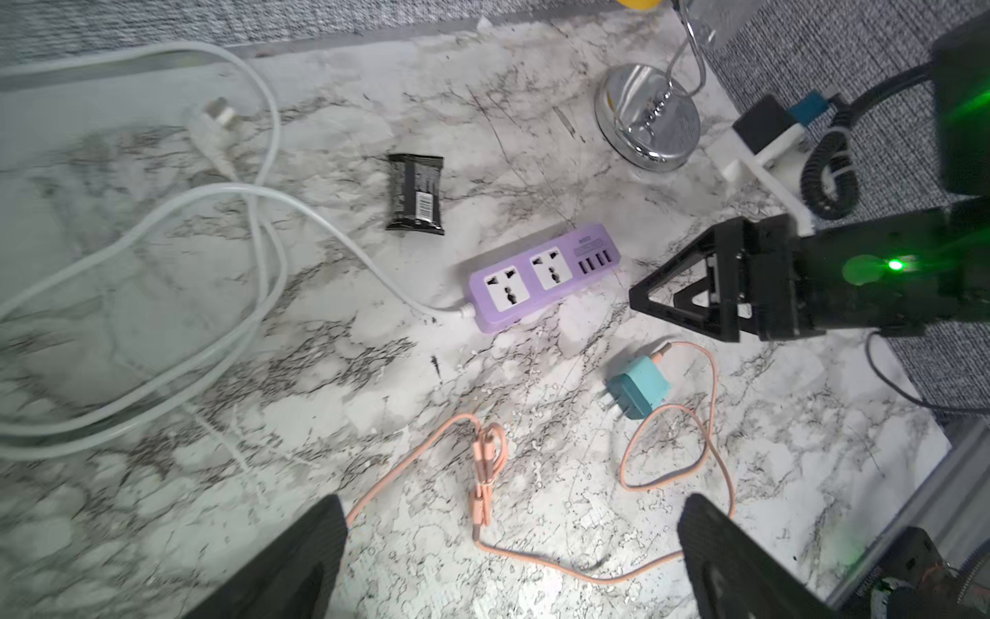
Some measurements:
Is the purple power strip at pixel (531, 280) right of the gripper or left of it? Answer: The purple power strip at pixel (531, 280)? right.
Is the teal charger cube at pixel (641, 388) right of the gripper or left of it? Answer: The teal charger cube at pixel (641, 388)? right.
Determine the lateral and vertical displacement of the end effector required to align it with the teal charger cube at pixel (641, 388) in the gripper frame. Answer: You'd move 4.9 inches right and 4.4 inches down.
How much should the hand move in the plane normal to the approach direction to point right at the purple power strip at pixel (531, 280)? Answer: You'd move 0.9 inches right and 1.1 inches down.
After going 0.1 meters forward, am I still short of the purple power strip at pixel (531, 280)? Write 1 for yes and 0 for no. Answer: 1
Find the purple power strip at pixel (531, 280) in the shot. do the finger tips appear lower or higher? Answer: In the shot, the finger tips appear lower than the purple power strip at pixel (531, 280).
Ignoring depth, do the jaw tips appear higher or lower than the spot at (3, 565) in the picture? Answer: In the picture, the jaw tips appear higher than the spot at (3, 565).
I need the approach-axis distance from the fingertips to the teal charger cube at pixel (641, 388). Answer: Around 7.6 inches forward.
